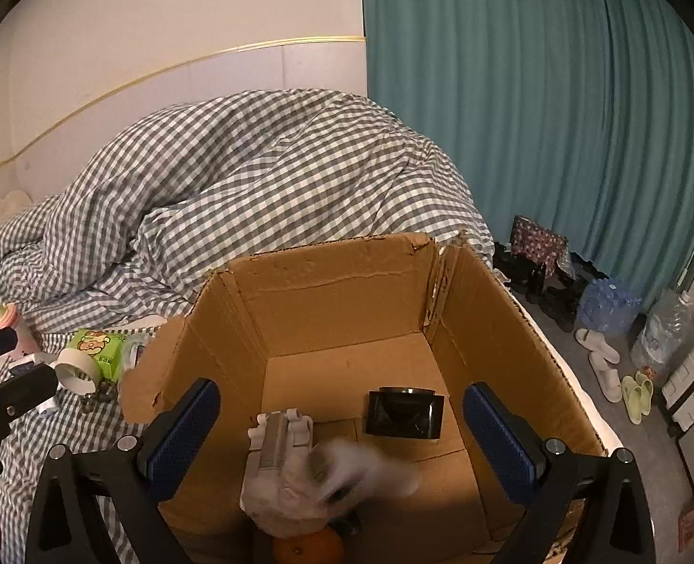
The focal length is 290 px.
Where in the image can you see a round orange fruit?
(309, 555)

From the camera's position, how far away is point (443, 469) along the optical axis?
224mm

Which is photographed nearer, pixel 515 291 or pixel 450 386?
pixel 450 386

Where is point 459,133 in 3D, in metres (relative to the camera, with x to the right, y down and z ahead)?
(0.547, -0.731, 1.229)

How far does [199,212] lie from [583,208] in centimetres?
216.6

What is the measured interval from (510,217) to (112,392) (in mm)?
1919

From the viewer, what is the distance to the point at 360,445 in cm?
25.6

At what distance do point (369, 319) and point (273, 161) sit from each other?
262 mm

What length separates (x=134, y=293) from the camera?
0.435 metres

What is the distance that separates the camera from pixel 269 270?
28.8cm

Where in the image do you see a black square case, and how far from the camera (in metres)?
(404, 415), 0.245 metres

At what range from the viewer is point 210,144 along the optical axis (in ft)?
1.191

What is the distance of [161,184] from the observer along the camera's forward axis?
0.342 metres

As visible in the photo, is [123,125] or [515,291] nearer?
[123,125]

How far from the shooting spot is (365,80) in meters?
0.996

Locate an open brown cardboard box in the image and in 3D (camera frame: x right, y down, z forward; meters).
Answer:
(342, 282), at (-0.004, 0.000, 0.307)

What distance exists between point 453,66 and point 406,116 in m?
0.353

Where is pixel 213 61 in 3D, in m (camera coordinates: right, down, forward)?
(-0.538, -0.909, 0.850)

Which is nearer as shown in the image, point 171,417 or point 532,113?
point 171,417

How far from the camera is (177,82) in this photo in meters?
0.862
